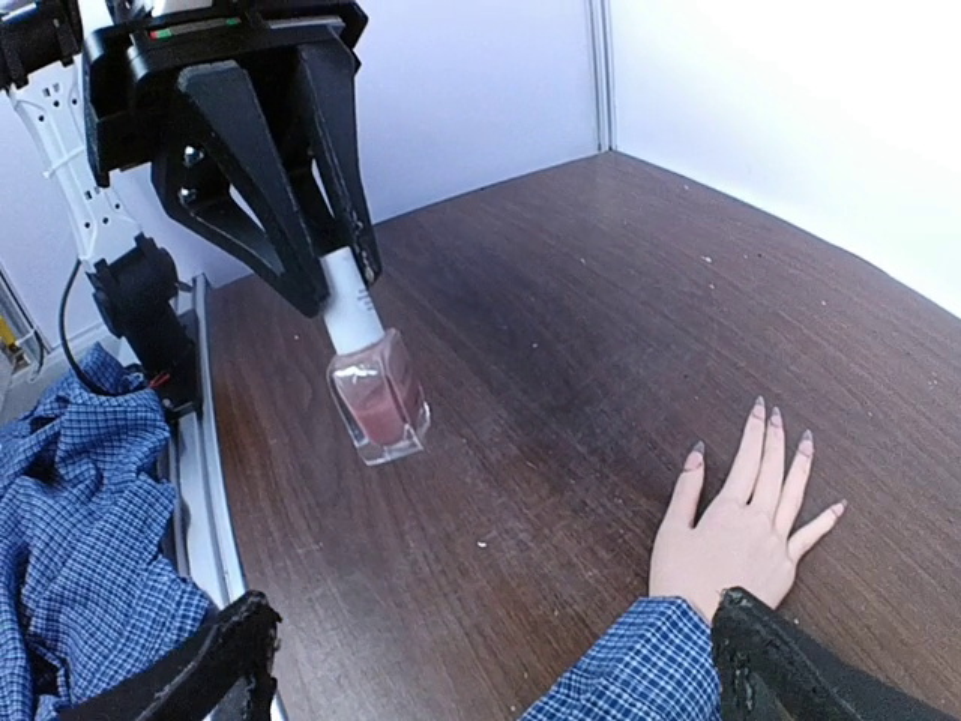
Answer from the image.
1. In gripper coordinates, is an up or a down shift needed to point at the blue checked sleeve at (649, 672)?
down
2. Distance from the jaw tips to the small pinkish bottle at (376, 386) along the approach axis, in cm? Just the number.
6.7
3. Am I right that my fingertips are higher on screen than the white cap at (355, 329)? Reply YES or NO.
NO
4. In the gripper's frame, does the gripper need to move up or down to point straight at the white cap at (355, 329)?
up
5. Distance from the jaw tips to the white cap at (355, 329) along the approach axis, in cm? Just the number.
7.6
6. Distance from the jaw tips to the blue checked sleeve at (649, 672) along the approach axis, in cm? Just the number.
5.1
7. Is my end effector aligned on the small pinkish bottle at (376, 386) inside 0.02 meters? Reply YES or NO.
NO
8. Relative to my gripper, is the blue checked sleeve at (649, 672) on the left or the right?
right
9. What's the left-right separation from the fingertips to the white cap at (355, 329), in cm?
4.1 to the left
